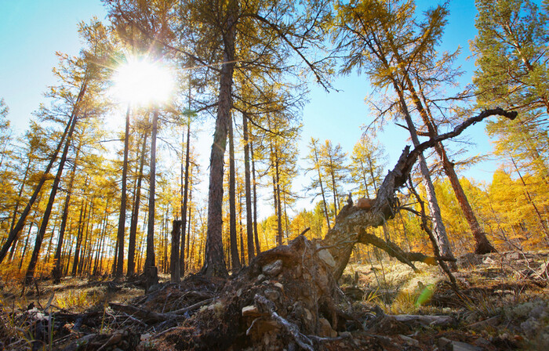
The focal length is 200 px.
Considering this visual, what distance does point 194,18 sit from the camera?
14.5ft

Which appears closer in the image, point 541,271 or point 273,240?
point 541,271

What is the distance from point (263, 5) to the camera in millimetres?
4941

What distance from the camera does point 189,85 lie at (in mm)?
6539

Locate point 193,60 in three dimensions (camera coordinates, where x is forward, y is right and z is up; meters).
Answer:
(5.54, -2.28, 3.22)

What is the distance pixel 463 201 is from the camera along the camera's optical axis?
824 centimetres

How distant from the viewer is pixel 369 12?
23.1ft

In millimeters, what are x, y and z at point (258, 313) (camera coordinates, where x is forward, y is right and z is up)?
(1713, -139, -1201)

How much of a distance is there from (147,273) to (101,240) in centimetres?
3105

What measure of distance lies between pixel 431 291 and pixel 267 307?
3.83 metres

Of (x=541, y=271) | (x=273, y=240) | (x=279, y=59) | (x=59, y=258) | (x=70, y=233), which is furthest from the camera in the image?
(x=273, y=240)

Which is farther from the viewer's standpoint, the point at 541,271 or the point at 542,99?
the point at 542,99

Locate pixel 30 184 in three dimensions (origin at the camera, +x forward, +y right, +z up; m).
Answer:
(10.95, -13.55, -0.50)

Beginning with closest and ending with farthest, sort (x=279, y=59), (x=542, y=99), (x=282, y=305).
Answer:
(x=282, y=305) → (x=279, y=59) → (x=542, y=99)

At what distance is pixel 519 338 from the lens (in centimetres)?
170

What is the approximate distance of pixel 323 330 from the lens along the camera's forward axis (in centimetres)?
213

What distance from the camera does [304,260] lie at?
2.46 metres

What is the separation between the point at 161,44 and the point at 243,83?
3102 mm

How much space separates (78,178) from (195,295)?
16087 mm

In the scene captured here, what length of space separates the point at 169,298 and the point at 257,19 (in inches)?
258

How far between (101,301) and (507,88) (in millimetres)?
17061

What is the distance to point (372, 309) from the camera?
3291mm

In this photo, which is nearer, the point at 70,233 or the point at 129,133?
the point at 129,133
